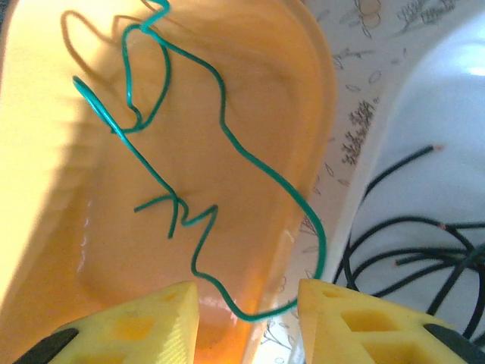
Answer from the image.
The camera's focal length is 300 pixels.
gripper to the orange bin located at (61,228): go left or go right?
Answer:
left
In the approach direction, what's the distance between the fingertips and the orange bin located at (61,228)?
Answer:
around 10.2 cm
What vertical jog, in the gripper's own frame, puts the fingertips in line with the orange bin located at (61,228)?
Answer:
down by 4.4 cm
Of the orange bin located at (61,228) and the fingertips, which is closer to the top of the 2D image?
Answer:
the orange bin located at (61,228)
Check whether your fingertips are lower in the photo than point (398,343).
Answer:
no
